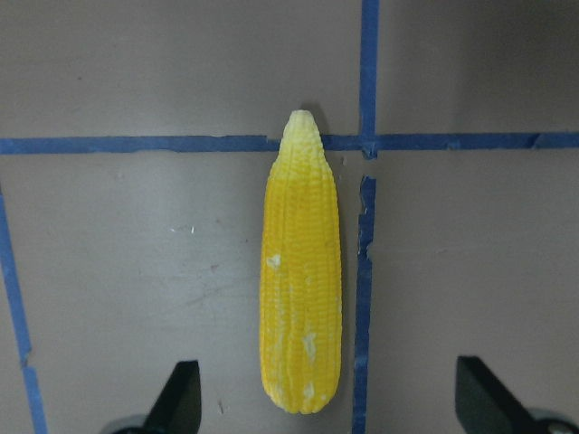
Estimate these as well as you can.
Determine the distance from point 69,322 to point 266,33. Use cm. Roughly 23.3 centimeters
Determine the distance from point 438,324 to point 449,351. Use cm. Roughly 2.4 centimeters
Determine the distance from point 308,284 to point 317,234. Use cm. Roughly 2.8 centimeters
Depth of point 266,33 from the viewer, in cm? Roughly 23.9 centimeters
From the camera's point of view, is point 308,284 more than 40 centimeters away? Nope
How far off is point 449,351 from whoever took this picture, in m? Roughly 0.298 meters
